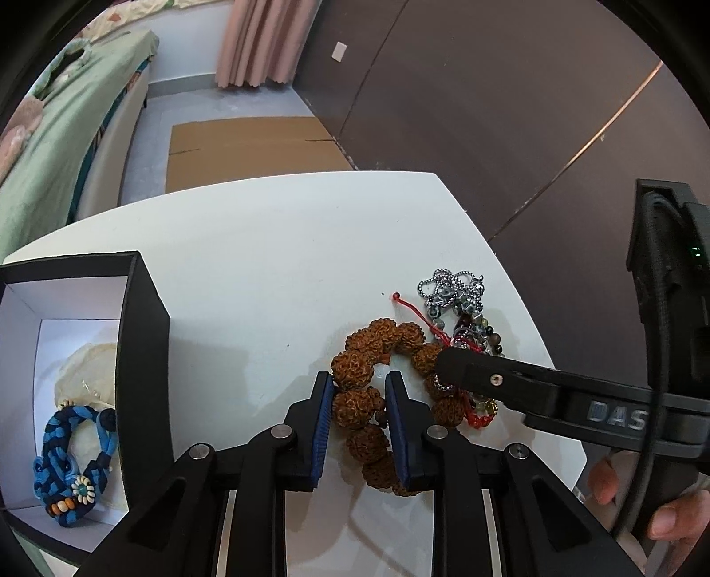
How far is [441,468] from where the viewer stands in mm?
64

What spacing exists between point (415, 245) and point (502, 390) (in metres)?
0.14

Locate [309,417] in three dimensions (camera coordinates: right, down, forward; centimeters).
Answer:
(-1.6, 3.7, 8.8)

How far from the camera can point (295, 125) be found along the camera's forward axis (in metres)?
0.97

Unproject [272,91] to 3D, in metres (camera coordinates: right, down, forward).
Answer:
(-0.461, -1.182, 1.082)

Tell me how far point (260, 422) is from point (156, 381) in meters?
0.05

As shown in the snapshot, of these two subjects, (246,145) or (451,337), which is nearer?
(451,337)

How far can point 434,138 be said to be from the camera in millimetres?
615

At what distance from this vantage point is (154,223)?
0.14 m

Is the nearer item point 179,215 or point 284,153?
point 179,215

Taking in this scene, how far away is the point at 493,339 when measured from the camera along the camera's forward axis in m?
0.19

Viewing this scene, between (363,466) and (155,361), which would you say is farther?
(363,466)

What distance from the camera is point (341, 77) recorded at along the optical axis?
82.4cm

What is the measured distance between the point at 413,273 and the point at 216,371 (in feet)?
0.47

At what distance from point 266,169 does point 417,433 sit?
3.062 ft

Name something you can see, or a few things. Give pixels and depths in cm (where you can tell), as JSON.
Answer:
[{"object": "blue braided bracelet", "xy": [73, 462]}, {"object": "rudraksha bracelet", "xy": [377, 382]}, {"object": "open black box", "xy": [147, 355], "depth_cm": 8.1}, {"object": "white table", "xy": [249, 249], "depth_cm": 15.4}]

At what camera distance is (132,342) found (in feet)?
0.22

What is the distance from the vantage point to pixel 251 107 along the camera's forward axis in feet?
3.13
